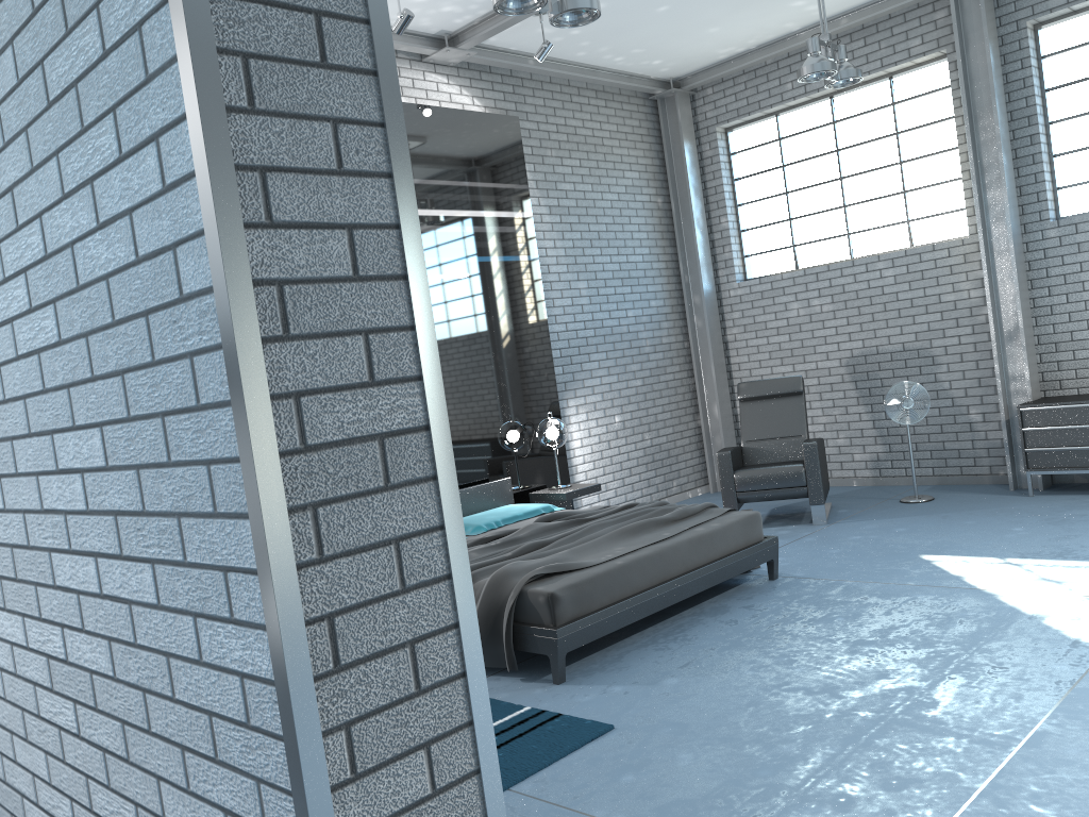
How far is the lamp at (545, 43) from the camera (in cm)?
687.2
